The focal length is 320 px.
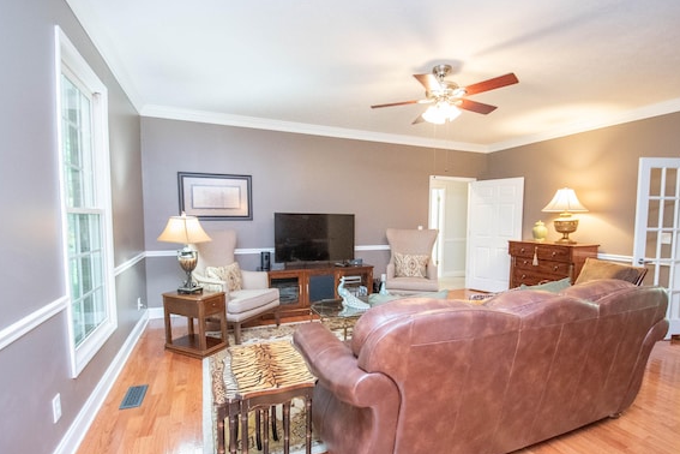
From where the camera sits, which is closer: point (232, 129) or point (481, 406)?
point (481, 406)

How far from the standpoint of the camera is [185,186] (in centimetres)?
407

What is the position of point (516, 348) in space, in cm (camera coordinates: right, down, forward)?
(77, 53, 136)

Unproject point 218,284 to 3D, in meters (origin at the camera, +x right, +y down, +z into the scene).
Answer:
(-1.23, 0.58, 3.30)

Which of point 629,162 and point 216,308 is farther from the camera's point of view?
point 629,162

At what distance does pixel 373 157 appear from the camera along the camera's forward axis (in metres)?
5.01

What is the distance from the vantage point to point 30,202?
4.83 feet

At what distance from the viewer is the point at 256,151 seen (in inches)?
172

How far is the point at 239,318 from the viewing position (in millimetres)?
3190

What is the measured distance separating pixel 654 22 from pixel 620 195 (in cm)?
253

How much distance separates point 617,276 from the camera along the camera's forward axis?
2.84 m

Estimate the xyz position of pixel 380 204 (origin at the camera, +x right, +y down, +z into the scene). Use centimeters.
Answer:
(65, -35, 509)

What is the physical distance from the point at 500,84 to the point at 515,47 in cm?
41

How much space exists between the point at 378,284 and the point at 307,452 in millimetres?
3421

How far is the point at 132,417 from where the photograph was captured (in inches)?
81.7

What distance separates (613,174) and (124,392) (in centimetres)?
560

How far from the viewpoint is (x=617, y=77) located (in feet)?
9.47

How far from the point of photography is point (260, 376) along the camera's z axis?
1.63 meters

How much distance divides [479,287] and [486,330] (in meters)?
4.72

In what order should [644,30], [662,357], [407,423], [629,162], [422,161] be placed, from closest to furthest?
[407,423] < [644,30] < [662,357] < [629,162] < [422,161]

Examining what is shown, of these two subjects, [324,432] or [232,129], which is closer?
[324,432]

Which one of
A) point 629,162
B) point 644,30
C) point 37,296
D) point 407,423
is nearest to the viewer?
point 407,423

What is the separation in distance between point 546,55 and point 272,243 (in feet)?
11.8
